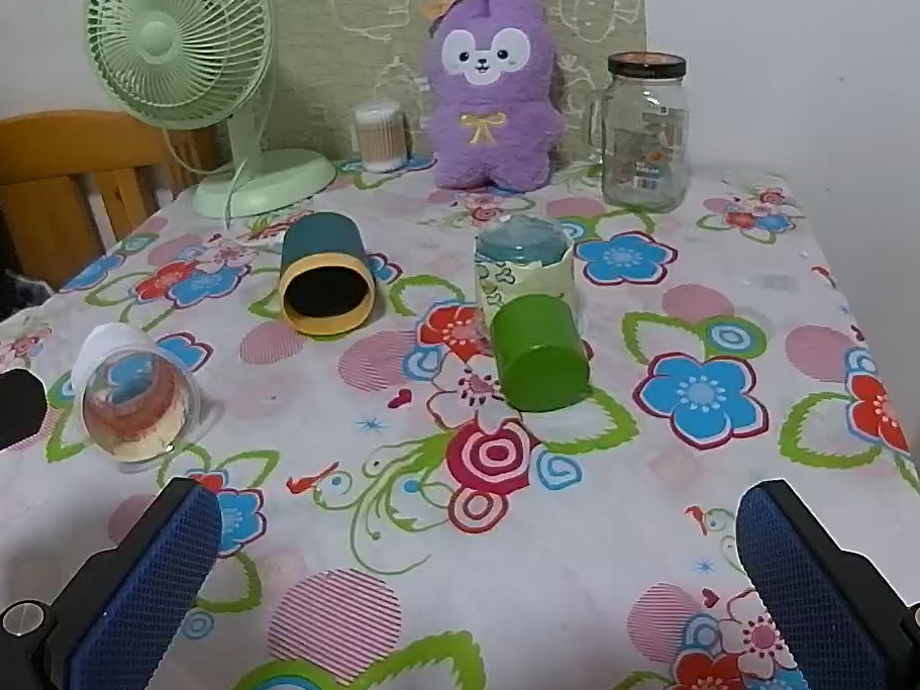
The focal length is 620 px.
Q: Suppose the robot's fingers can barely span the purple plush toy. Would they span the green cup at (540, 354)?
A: yes
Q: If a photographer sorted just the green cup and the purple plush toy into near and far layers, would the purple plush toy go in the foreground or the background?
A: the background
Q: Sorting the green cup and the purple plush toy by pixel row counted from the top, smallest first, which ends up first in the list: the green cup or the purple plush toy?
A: the purple plush toy
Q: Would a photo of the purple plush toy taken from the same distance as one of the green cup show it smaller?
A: no
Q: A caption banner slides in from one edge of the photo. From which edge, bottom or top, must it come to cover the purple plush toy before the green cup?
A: top
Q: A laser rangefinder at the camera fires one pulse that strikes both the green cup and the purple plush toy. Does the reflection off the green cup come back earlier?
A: yes
